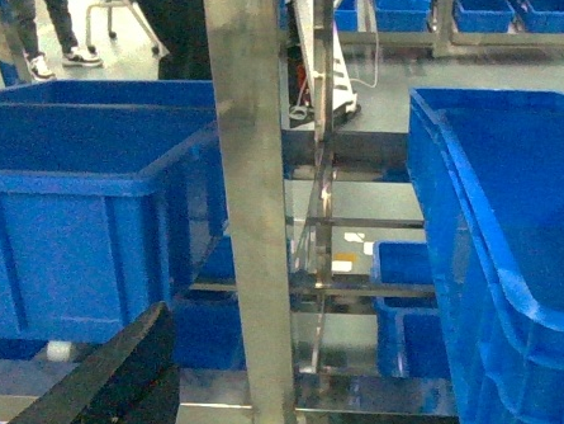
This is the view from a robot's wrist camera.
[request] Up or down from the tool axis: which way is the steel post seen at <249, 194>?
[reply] Down
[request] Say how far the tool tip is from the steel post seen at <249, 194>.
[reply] About 240mm
